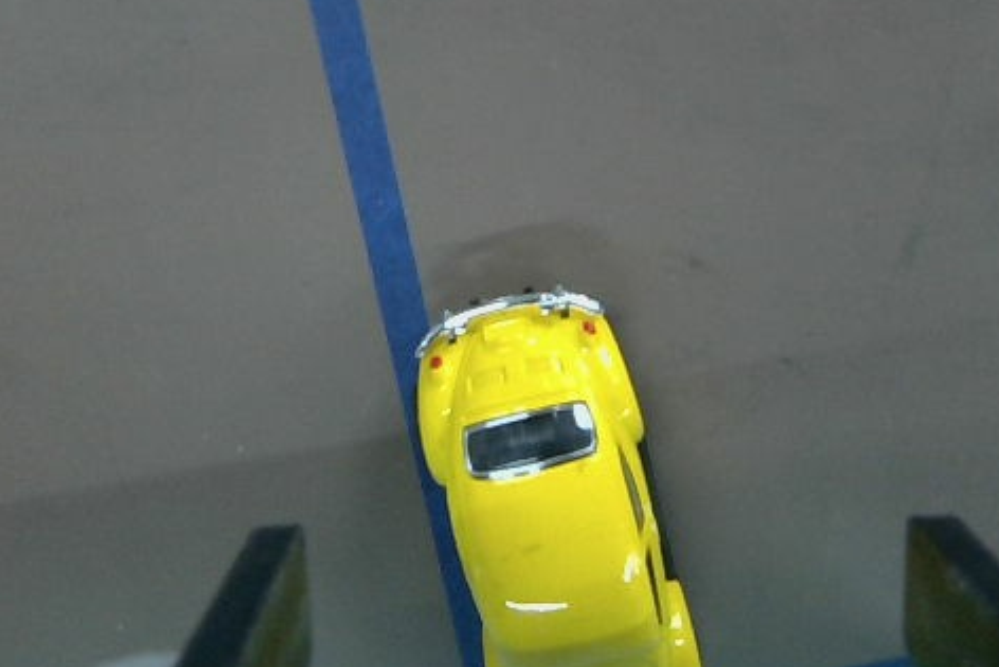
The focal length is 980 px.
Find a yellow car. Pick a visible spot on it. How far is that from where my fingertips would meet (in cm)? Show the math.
Where the fingertips would meet: pixel (599, 543), depth ≈ 16.0 cm
Yellow car: pixel (530, 411), depth ≈ 19.0 cm
Ahead = object depth - fingertip depth = 19.0 - 16.0 = 3.0 cm
Right of the fingertips ≈ -1.1 cm
Down from the fingertips ≈ -1.4 cm
Total distance = √(ahead² + right² + down²) = √(3.0² + (-1.1)² + (-1.4)²) = 3.5 cm
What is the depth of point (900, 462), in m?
0.23
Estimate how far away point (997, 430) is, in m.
0.23
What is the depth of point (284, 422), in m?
0.23
